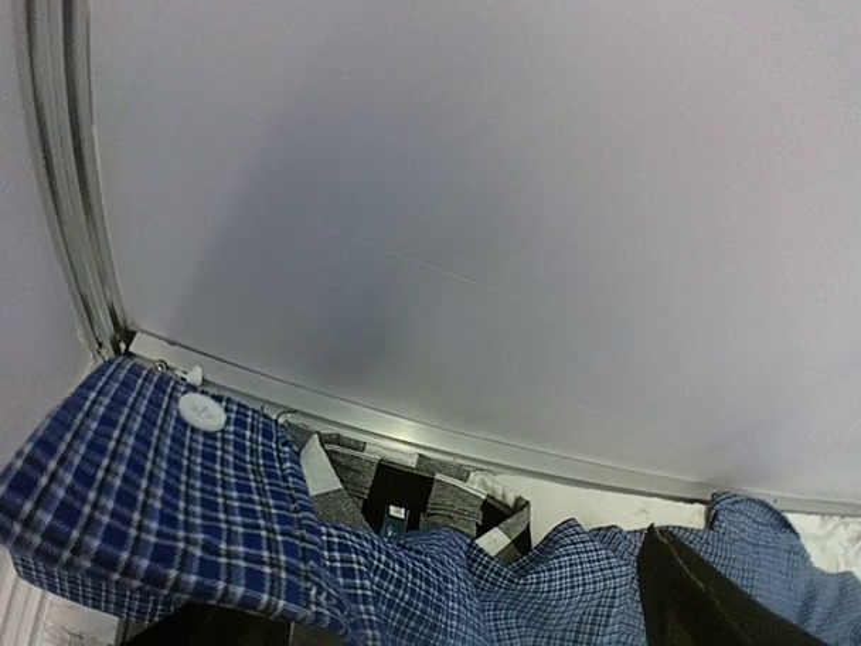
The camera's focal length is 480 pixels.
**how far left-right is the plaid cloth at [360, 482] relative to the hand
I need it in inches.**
2.6 to the left

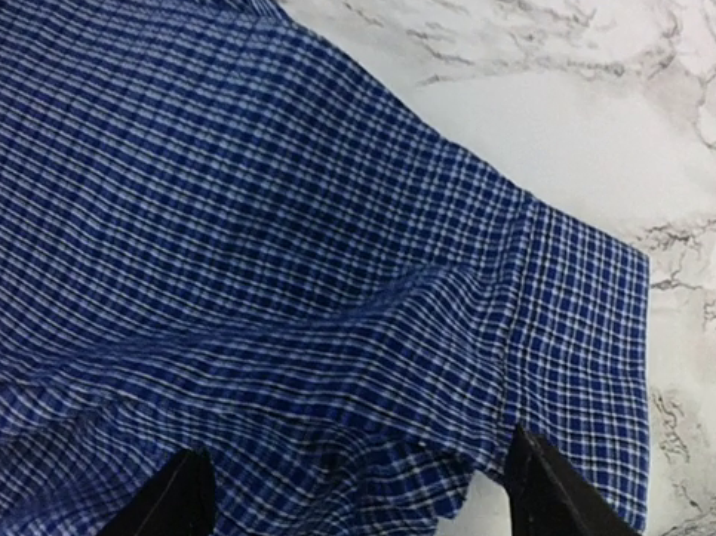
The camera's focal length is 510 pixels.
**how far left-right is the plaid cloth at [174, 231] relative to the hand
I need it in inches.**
2.3 to the left

